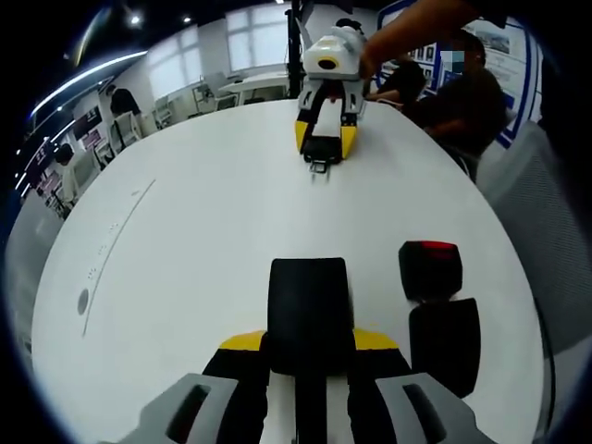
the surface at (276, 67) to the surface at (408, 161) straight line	371.8 cm.
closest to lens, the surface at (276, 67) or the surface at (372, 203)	The surface at (372, 203).
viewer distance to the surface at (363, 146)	28.3 cm.
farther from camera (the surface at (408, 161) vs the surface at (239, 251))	The surface at (408, 161).
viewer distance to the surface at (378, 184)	21.9 cm.
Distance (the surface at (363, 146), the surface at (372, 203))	14.1 cm.
